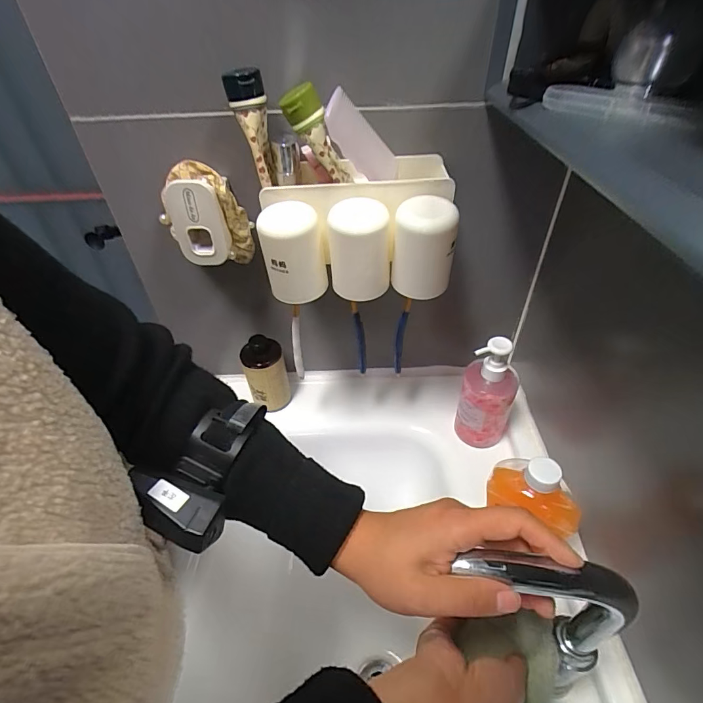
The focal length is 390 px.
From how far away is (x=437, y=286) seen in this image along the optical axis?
425 millimetres

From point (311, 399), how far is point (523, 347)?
372 mm

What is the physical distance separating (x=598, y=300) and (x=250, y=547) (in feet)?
1.830

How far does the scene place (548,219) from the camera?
1.635 ft

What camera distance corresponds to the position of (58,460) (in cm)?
19.3

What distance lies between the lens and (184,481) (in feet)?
0.873

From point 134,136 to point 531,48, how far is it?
436 millimetres

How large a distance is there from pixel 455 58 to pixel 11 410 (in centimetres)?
49.2

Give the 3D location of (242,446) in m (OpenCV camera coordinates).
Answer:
(-0.079, 0.069, 0.284)

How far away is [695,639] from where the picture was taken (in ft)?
1.241

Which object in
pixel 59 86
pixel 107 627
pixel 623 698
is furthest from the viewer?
pixel 59 86

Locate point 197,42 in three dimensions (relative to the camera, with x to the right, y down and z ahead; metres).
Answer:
(-0.162, -0.324, 0.415)

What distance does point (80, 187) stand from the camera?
0.687 metres

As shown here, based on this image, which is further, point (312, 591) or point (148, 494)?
point (312, 591)

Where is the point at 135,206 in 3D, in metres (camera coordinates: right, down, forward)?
(-0.279, -0.187, 0.509)

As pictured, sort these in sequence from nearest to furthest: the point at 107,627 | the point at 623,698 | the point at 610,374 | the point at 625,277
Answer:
the point at 107,627 → the point at 623,698 → the point at 625,277 → the point at 610,374

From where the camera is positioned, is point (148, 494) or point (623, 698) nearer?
point (148, 494)

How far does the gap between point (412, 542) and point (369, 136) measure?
1.253 ft

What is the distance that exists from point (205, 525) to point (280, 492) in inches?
2.32

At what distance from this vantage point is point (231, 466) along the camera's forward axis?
0.280 meters

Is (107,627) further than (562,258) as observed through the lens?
No

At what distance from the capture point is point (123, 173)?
0.482 metres

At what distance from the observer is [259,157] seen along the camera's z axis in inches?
15.88
